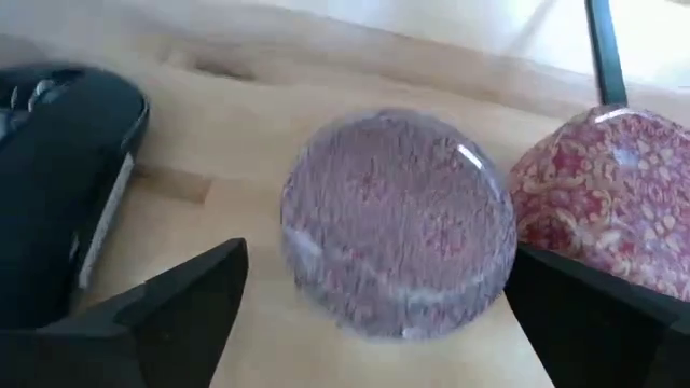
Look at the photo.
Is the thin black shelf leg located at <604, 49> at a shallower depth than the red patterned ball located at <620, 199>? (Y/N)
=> N
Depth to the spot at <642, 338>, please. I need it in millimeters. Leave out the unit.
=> 61
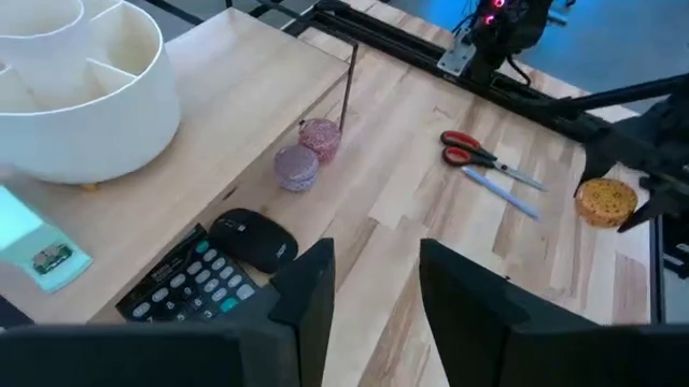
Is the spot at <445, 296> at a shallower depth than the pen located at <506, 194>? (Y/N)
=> Y
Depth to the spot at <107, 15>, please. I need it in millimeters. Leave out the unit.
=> 283
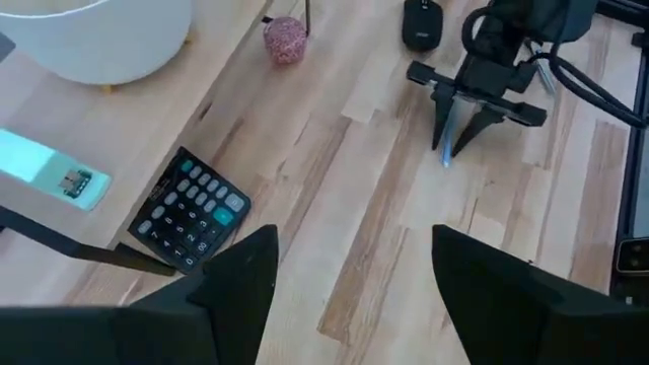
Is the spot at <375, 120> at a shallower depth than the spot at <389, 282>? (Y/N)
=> N
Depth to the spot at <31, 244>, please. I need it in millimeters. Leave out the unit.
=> 389
